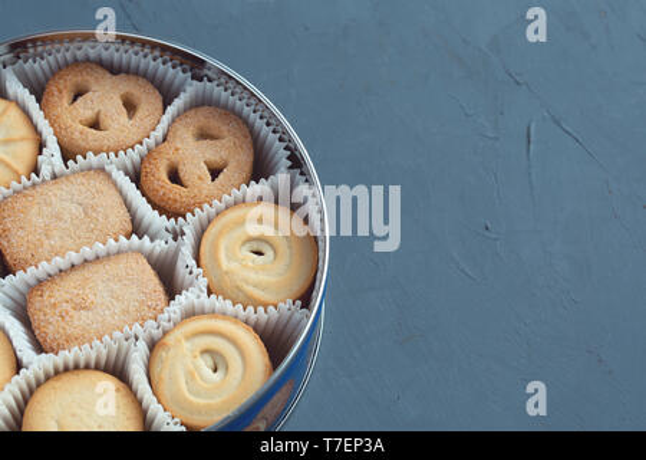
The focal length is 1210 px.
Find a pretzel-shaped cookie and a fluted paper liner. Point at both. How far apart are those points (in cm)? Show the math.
Pretzel-shaped cookie: pixel (99, 109), depth ≈ 50.2 cm
Fluted paper liner: pixel (194, 305), depth ≈ 46.2 cm
Difference across the image ≈ 9.0 cm
Depth difference = 50.2 - 46.2 = 4.0 cm
Total distance = √(difference across the image² + depth difference²) = √(9.0² + 4.0²) = 9.8 cm
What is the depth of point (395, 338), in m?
0.583
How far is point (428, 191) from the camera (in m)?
0.618
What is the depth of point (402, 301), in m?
0.591
